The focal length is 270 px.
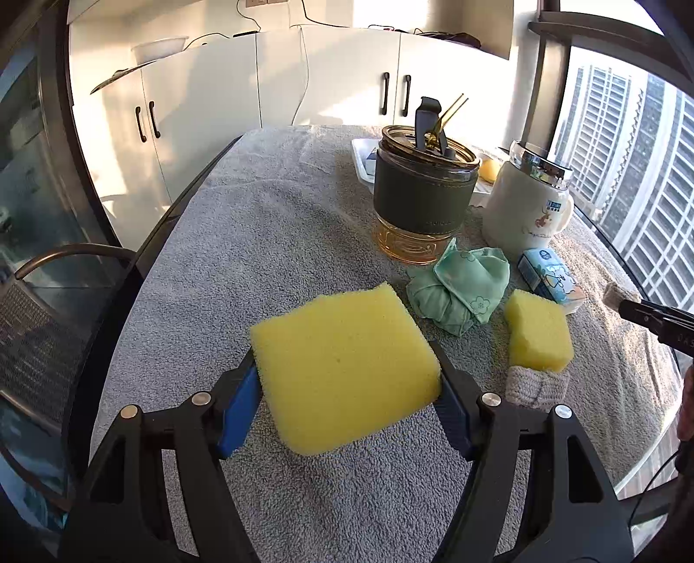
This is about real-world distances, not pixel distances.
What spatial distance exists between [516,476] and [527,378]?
71 millimetres

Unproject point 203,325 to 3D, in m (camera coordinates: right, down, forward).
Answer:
(-0.114, 0.040, 0.193)

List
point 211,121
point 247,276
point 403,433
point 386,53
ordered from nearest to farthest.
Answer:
point 403,433 < point 247,276 < point 386,53 < point 211,121

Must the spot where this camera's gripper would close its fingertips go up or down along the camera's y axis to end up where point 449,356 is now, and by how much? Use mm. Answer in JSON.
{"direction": "down", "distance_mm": 24}

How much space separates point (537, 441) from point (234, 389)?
102 millimetres

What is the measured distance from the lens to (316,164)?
41.0 cm

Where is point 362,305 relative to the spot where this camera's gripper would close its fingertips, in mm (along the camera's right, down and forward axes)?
(8, -23, -22)

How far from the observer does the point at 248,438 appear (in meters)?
0.14

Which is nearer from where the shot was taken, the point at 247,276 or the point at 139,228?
the point at 247,276

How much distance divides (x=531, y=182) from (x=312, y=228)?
0.766ft

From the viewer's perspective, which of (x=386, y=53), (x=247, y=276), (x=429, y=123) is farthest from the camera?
(x=386, y=53)

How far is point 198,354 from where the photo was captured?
0.17m

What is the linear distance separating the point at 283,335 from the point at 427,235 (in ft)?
0.52

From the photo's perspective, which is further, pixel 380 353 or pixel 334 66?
pixel 334 66

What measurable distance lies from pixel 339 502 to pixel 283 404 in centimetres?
8.9

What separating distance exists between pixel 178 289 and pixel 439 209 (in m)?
0.24

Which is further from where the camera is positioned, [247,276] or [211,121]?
[211,121]

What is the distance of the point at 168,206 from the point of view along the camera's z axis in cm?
80.5

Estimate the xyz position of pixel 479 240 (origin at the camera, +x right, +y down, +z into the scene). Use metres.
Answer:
(0.157, -0.042, 0.282)

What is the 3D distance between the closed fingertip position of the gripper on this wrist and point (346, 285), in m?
0.10

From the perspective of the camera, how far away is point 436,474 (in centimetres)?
12.3

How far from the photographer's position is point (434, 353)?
0.330 ft

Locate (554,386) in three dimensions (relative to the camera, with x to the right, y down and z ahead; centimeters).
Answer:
(15.0, 7.9, 13.5)

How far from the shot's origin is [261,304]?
21.1cm

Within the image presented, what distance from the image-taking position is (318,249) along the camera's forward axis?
0.26 meters

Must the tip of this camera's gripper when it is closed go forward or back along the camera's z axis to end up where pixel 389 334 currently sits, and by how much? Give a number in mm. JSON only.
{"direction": "back", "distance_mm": 30}

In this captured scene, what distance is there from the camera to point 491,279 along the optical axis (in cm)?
16.8
